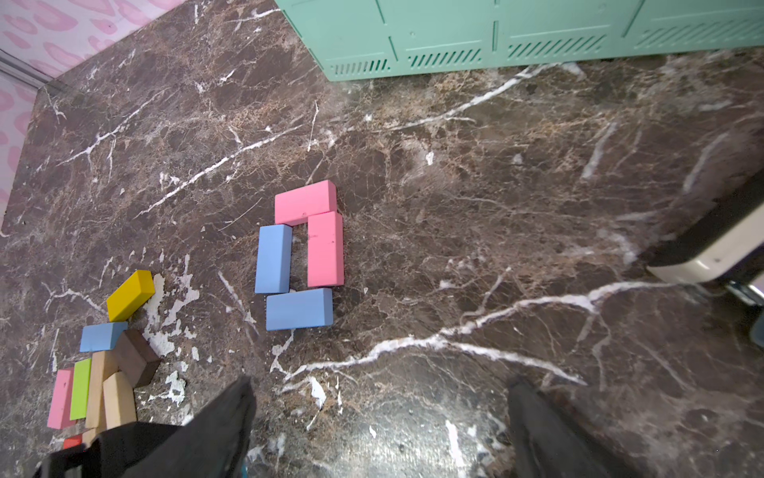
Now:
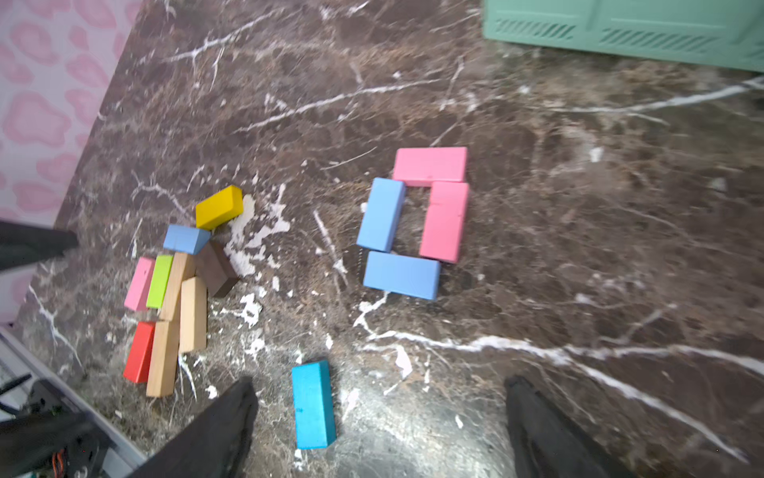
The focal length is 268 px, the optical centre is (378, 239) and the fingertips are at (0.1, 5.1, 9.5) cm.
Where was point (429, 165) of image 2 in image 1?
[302, 203]
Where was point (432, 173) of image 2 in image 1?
[305, 210]
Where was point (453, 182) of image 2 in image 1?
[323, 213]
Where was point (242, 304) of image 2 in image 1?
[167, 385]
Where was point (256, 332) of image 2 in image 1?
[185, 408]
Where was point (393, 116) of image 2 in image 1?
[271, 166]
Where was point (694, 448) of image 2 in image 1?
[548, 386]
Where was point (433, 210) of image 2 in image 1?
[312, 243]
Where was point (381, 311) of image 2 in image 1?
[291, 349]
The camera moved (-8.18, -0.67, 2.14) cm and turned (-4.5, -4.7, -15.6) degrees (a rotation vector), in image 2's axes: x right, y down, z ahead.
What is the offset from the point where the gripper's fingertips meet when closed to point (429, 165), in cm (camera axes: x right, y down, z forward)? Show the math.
Match in image 1: (302, 203)
Lens distortion: small
Corrected for the turn = (302, 203) rotated by (4.5, 4.7, 15.6) degrees = (339, 166)
Disparity in x = 339 - 429 = -90 px
Pixels from centre = 339 - 378 = -39 px
Depth = (focal length × move right - pixels from centre × move ahead) / disparity = (268 × (-8.18) - (-39) × 2.14) / (-90) = (-2192.24 - (-83.46)) / (-90) = -2108.78 / (-90) = 23.4 cm
Right of the camera ≈ 4.4 cm
Down from the camera ≈ -6.0 cm
From the fingertips = (right, down, depth) - fingertips = (4.4, -6.0, 23.4) - (0.1, 5.1, 9.5) = (4.3, -11.1, 13.9) cm
If I closed now, would that point be between the fingertips? no
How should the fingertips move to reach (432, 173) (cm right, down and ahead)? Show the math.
Match in image 1: (305, 210)
Lens distortion: small
Corrected for the turn = (305, 210) rotated by (4.5, 4.7, 15.6) degrees = (340, 174)
Disparity in x = 340 - 432 = -92 px
Pixels from centre = 340 - 378 = -38 px
Depth = (focal length × move right - pixels from centre × move ahead) / disparity = (268 × (-8.18) - (-38) × 2.14) / (-92) = (-2192.24 - (-81.32)) / (-92) = -2110.92 / (-92) = 22.9 cm
Right of the camera ≈ 4.6 cm
Down from the camera ≈ -5.2 cm
From the fingertips = (right, down, depth) - fingertips = (4.6, -5.2, 22.9) - (0.1, 5.1, 9.5) = (4.5, -10.3, 13.4) cm
If I closed now, would that point be between the fingertips? no
